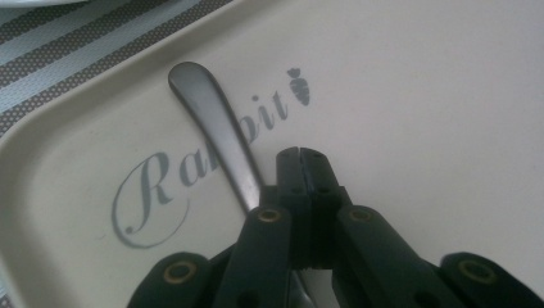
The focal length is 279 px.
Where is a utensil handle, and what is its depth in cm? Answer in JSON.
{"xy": [215, 126], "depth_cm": 11.4}
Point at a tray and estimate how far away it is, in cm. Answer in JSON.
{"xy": [58, 174], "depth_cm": 10.6}
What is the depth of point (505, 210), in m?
0.116
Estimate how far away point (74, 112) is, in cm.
10.9
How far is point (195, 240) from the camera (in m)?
0.103
